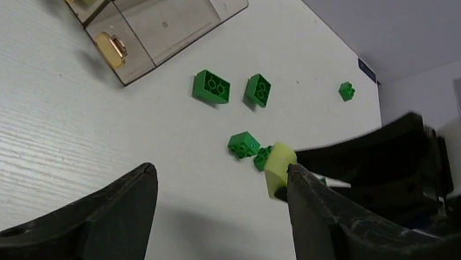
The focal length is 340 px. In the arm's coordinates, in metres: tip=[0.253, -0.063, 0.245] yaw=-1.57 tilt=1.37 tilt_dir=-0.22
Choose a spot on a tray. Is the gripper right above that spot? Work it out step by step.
Tray: pixel (170, 3)
Where the gripper would land: (36, 220)
Gap right in the image ≈ 0.106 m
Gap up in the image ≈ 0.305 m
Image right, in the arm's axes = (cos(yaw), sin(yaw)) = (cos(-1.57), sin(-1.57)) = (0.001, -1.000)
Image up, in the arm's axes = (-sin(yaw), cos(yaw)) = (1.000, 0.001)
Move = gap right * image right + gap up * image up = 0.106 * (0.001, -1.000) + 0.305 * (1.000, 0.001) = (0.305, -0.106) m
New position = tip + move = (0.253, -0.063) + (0.305, -0.106) = (0.558, -0.169) m
Distance to move = sqrt(0.305^2 + (-0.106)^2) = 0.323 m
Lined up (within 0.02 m)? 0.323 >= 0.02, so no
